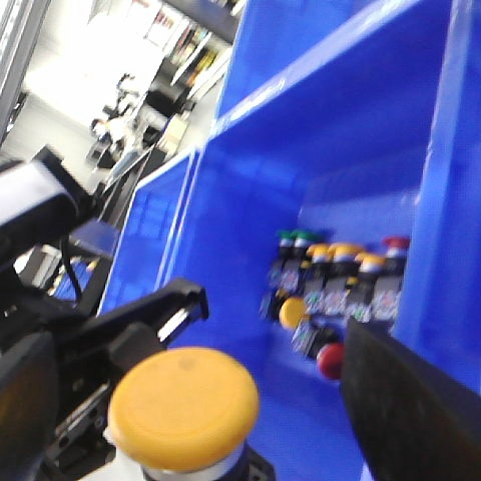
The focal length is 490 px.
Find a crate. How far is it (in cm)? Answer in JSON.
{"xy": [378, 137], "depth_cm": 49.8}
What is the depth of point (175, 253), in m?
0.63
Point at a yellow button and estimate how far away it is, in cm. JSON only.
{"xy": [184, 408], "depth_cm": 12.2}
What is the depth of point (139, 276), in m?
0.97
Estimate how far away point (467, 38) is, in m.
0.25
